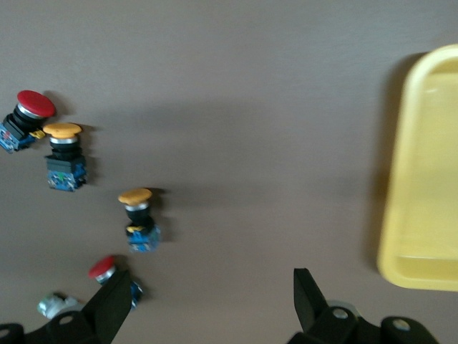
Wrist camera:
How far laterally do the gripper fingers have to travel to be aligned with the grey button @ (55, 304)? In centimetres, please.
Left: 26 centimetres.
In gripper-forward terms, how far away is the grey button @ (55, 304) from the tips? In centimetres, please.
Approximately 25 centimetres.
